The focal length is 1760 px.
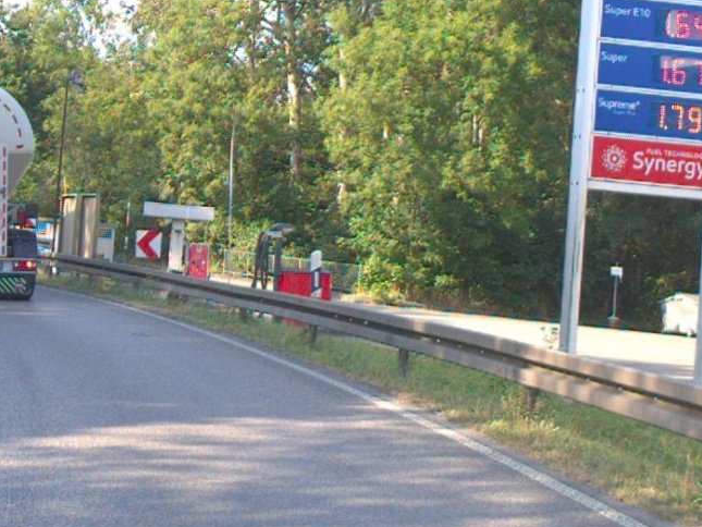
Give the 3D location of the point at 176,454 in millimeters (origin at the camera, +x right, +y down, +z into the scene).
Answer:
(-1148, 1198, 11543)

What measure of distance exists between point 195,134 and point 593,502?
5904 cm

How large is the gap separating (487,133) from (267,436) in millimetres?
49038

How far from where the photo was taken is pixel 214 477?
10584 millimetres

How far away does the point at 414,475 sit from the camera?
1091cm

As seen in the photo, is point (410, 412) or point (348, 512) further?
point (410, 412)

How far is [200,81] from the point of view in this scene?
71191 mm

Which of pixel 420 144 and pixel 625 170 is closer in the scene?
pixel 625 170

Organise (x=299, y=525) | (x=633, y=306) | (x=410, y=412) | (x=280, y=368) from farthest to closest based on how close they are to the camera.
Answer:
(x=633, y=306)
(x=280, y=368)
(x=410, y=412)
(x=299, y=525)

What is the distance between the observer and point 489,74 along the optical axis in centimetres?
5932

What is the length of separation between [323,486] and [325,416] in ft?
12.3

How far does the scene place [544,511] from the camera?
9699 millimetres

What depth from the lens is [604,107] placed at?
65.9 feet

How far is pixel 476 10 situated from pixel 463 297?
10.1 m

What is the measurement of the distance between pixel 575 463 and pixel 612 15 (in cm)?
953

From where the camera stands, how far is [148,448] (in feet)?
38.9

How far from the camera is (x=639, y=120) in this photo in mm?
20188

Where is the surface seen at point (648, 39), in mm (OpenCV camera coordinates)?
(3340, -2412, 20174)

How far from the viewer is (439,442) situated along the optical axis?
12631 mm

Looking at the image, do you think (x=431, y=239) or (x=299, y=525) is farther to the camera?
(x=431, y=239)

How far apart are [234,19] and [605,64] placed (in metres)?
50.4

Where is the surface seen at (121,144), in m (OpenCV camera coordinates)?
(-7.79, -3.84, 59.20)

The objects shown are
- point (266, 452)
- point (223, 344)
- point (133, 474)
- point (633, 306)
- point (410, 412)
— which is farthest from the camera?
point (633, 306)
